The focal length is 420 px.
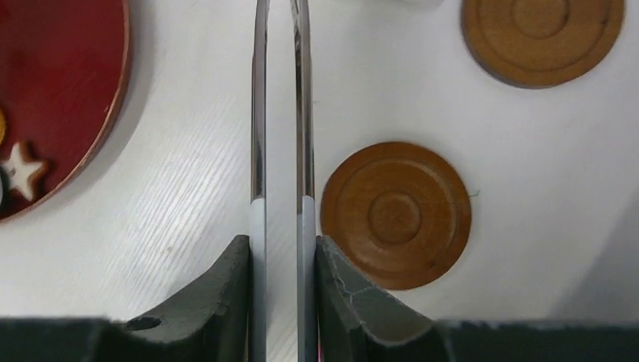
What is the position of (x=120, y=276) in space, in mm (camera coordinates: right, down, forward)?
(-159, 76, 320)

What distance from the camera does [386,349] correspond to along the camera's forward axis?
0.043 m

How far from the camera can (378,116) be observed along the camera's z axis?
1.053 feet

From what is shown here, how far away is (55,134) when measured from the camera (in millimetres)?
319

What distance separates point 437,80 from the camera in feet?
1.053

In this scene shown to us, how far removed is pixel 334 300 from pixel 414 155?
23.4cm

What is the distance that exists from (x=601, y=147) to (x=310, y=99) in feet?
0.701

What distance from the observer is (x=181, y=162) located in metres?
0.322

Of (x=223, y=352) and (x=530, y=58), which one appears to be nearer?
(x=223, y=352)

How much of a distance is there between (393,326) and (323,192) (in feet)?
0.807

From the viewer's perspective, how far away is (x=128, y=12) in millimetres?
307

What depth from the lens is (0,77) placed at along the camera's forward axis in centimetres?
32.0

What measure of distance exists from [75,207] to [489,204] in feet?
1.054

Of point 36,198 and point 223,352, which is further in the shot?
point 36,198

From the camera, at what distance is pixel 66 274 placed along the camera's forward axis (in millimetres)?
321

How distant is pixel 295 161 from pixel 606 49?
23.1 centimetres

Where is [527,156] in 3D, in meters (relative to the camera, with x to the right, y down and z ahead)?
(0.152, -0.017, 0.319)

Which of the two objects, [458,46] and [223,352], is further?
[458,46]

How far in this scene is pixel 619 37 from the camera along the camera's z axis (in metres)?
0.319

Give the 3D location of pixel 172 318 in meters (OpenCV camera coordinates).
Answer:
(-0.027, 0.025, 0.074)

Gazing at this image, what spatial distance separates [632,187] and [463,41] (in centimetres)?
16.1
